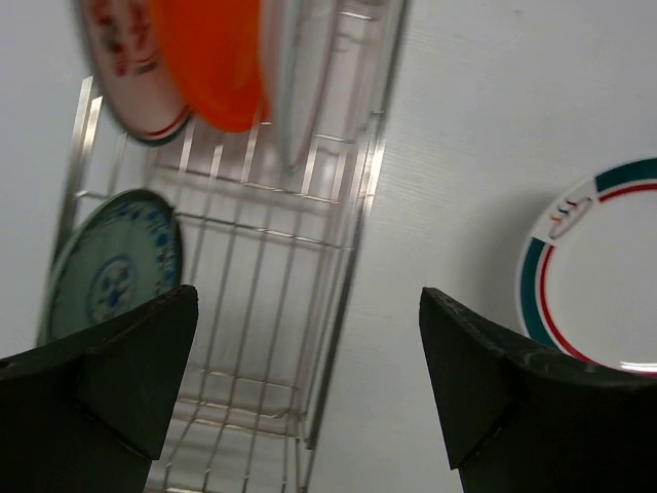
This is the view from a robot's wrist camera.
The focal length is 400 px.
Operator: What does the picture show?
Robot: A robot gripper is above a pale surface with a metal wire rack holding several dishes and a white plate with a green and red rim to the right.
Operator: From the camera's point of view, which is nearer: the spot at pixel (240, 87) or the spot at pixel (170, 303)?
Robot: spot at pixel (170, 303)
Operator: depth of the orange-red plate at (210, 63)
Answer in mm. Roughly is fine. Digits only.
Robot: 270
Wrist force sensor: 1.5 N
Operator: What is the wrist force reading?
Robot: 1.5 N
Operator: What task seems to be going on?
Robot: Handling dishes at a rack
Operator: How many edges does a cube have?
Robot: A cube has 12 edges.
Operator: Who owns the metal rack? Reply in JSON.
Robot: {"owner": null, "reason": "can't tell from the photo"}
